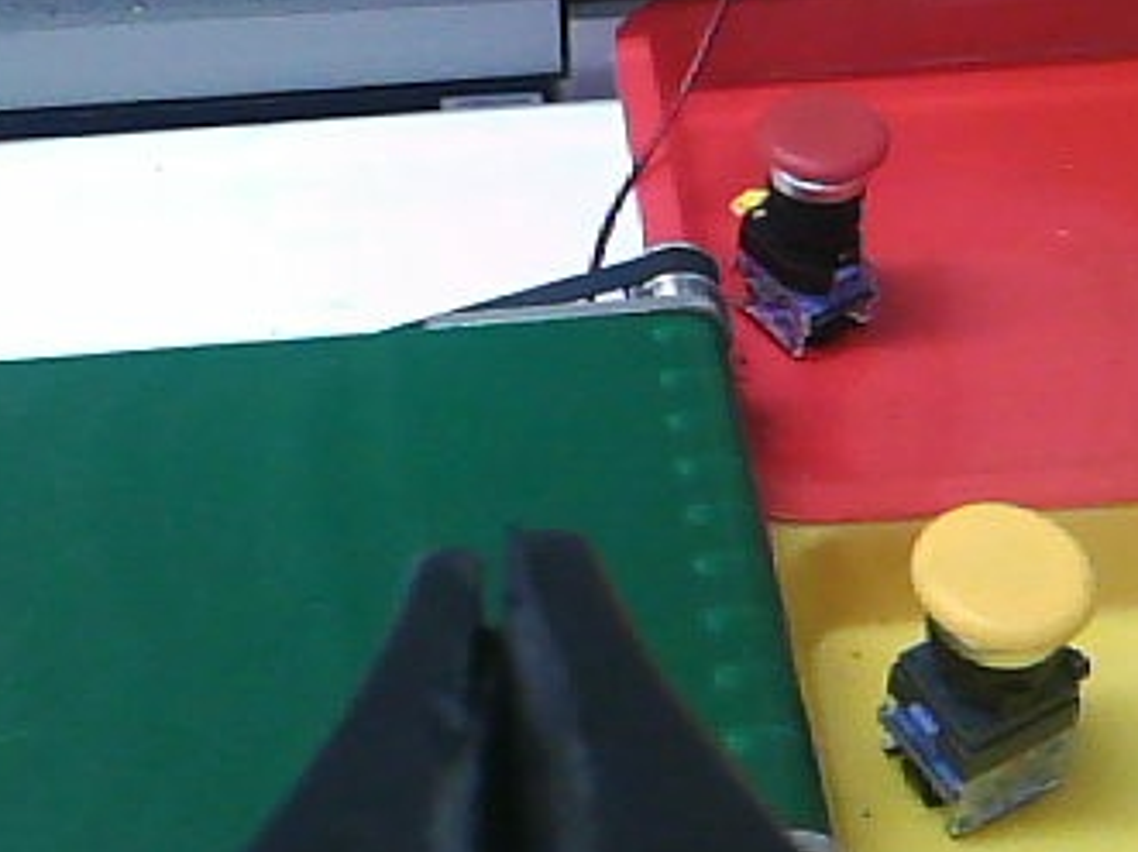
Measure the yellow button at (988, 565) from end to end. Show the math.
Real size: about 3.7 cm
Endpoints: (938, 515), (1065, 641)
Size in pixels = sqrt((1065 - 938)^2 + (641 - 515)^2) = 179 px
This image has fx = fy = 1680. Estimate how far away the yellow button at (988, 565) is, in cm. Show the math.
Distance = focal length * real size / size in pixels = 1680 * 3.7 / 179 = 34.7 cm
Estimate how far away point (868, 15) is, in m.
0.61
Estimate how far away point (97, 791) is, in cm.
34.2
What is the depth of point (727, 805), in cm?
8.1
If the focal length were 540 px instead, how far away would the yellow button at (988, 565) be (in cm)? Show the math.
Distance = focal length * real size / size in pixels = 540 * 3.7 / 179 = 11.2 cm
